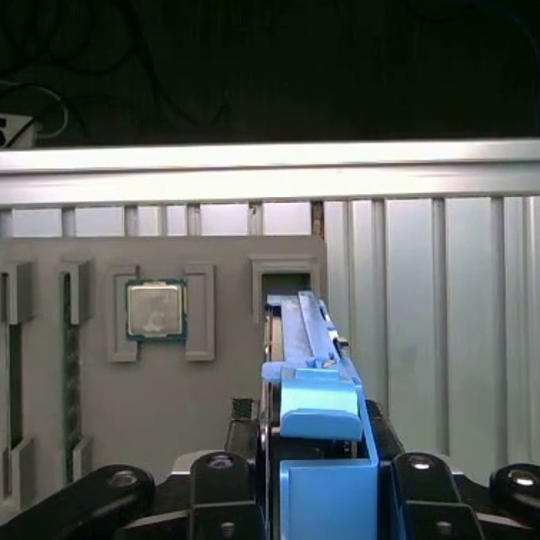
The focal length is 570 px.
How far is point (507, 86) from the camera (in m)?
1.224
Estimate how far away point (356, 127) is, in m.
1.207
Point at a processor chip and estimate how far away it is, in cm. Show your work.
Position in the image: (155, 312)
Endpoints: (126, 310), (186, 310)
Size in pixels = 186 − 126 = 60 px
Physical size ≈ 3.6 cm
Depth = focal length × physical size ÷ size in pixels = 570 × 3.6 ÷ 60 = 34.2 cm
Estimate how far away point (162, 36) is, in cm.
118.4
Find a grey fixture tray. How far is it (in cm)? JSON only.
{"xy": [152, 425], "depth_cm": 35.2}
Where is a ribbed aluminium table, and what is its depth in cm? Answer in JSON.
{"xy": [537, 326], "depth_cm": 37.6}
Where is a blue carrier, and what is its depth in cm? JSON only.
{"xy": [325, 502], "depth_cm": 10.9}
